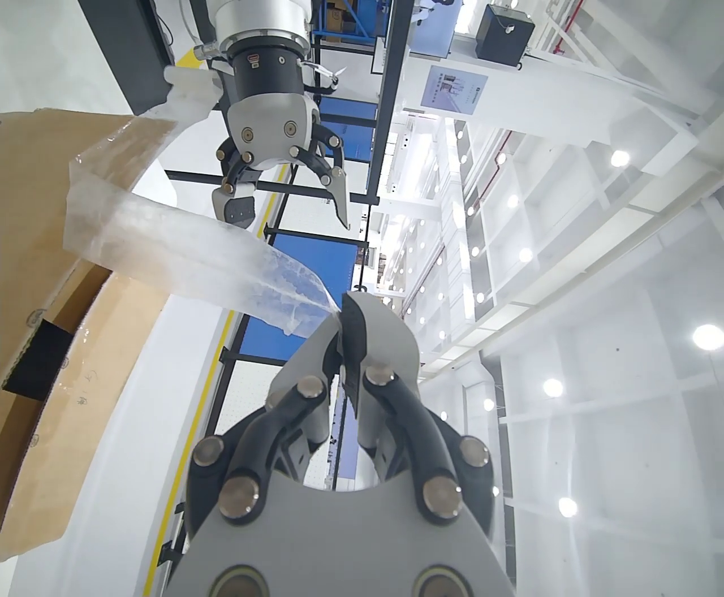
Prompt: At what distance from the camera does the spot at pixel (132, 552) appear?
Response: 1434 mm.

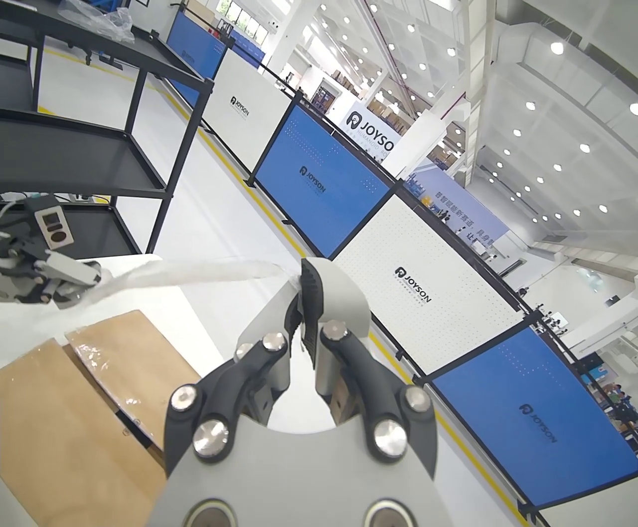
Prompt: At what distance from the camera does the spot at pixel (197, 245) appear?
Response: 1593 mm.

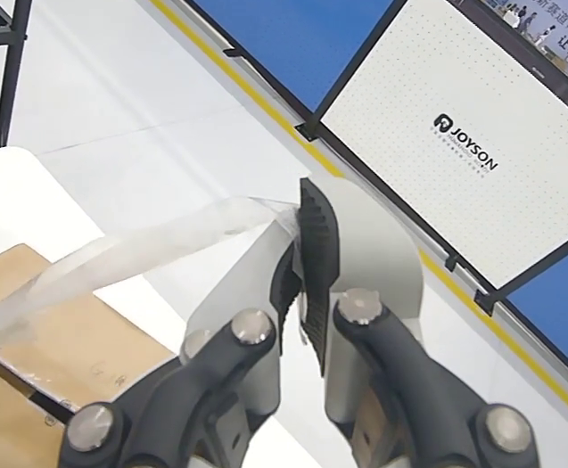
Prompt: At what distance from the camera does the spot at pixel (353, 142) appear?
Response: 2306 mm.

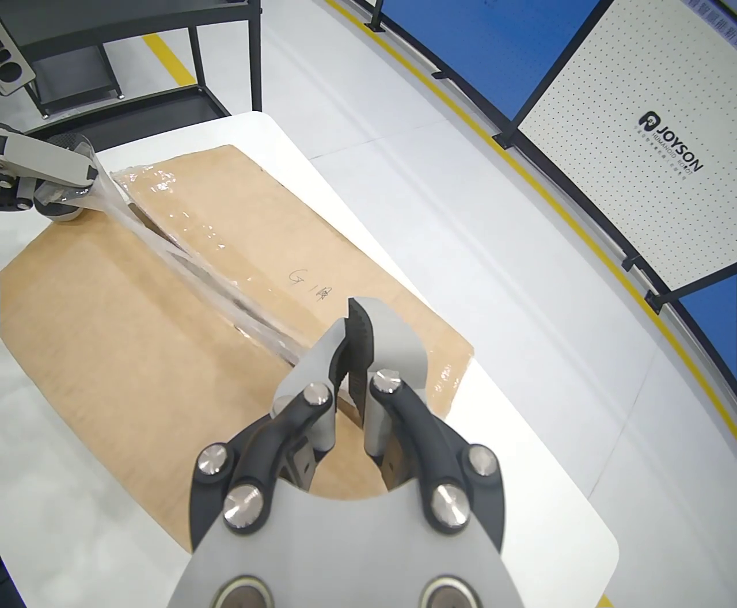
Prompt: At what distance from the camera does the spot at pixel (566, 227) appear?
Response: 1557 mm.

